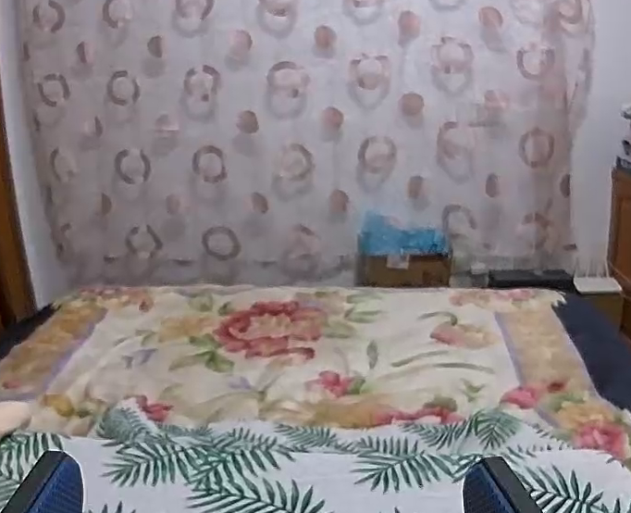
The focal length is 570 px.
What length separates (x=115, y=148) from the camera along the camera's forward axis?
2.166m

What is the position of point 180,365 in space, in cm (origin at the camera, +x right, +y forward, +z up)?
(-28.9, 119.4, -23.3)

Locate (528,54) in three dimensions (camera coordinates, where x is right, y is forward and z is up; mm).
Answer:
(797, 1935, 758)

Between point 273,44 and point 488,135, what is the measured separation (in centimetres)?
86.1

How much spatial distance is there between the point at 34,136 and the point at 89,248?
1.774ft

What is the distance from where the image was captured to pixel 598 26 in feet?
6.237

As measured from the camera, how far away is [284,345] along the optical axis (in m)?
1.259

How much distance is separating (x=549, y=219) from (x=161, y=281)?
5.171 feet

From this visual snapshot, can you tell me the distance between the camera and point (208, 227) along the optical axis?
2.232 meters

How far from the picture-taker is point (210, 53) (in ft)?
6.723

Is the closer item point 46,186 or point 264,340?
point 264,340

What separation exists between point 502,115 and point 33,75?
6.118ft

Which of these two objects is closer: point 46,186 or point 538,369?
point 538,369

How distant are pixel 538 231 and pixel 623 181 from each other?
402 mm

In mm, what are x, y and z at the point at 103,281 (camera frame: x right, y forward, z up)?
(-902, 2322, -100)

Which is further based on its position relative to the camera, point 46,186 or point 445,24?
point 46,186

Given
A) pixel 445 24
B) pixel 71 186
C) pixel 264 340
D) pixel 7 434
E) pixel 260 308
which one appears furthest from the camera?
pixel 71 186

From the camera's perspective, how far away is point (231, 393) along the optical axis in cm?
107.4

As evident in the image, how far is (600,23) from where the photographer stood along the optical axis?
74.68 inches

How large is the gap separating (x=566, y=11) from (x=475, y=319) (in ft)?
4.370

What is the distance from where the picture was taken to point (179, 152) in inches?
84.96

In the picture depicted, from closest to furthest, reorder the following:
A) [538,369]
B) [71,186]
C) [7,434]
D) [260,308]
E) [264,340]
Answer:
[7,434], [538,369], [264,340], [260,308], [71,186]

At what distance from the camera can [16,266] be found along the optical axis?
2.074 metres
